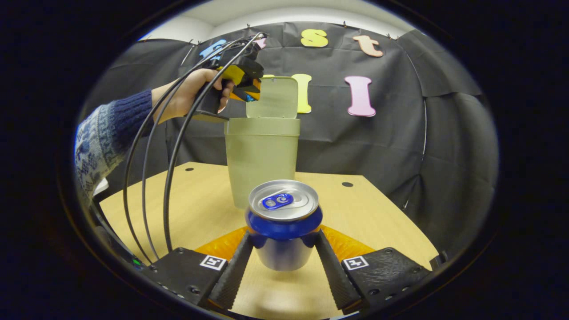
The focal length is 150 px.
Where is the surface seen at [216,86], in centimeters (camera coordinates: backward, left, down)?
(-17.3, 11.2, -14.3)

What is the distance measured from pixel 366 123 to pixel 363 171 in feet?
1.03

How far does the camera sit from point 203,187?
509mm

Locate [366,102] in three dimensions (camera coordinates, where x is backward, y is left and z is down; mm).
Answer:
(-628, -450, -395)

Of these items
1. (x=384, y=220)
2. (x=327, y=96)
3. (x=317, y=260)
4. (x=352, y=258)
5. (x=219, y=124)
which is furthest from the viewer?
(x=219, y=124)

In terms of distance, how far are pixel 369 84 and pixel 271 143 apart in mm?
748

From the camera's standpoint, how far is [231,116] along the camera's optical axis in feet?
2.58

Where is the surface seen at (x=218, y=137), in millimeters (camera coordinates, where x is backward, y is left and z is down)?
(-812, 433, -201)

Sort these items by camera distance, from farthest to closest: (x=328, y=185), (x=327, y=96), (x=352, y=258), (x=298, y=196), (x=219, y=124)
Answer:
(x=219, y=124) → (x=327, y=96) → (x=328, y=185) → (x=298, y=196) → (x=352, y=258)

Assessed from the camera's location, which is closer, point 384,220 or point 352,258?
point 352,258

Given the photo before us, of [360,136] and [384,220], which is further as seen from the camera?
[360,136]

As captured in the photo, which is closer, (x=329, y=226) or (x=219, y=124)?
(x=329, y=226)

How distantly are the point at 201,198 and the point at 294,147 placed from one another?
1.254 ft

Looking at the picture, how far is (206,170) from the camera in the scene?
71.1cm

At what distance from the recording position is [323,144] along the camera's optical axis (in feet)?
2.51

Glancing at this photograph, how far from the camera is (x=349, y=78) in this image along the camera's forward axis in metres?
0.62

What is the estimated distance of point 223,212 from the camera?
369mm

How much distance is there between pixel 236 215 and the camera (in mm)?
367

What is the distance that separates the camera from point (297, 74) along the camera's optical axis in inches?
27.74

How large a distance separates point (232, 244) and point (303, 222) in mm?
64

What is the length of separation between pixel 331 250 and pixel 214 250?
0.09m

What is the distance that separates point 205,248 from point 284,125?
30.4cm

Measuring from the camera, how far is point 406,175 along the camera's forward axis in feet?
2.16
